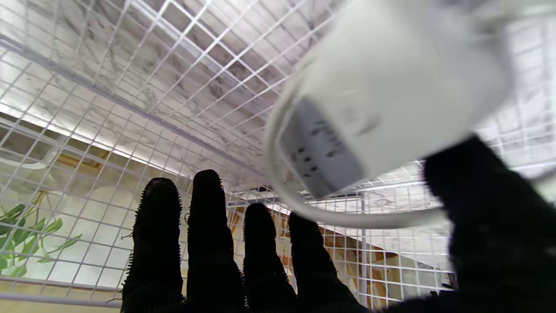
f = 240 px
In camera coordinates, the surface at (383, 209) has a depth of 391mm.
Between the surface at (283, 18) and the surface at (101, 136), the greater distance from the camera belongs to the surface at (101, 136).
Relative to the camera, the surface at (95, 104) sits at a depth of 248mm.
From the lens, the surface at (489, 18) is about 108mm away.
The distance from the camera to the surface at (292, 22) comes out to 130mm.
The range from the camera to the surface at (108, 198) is 520mm.
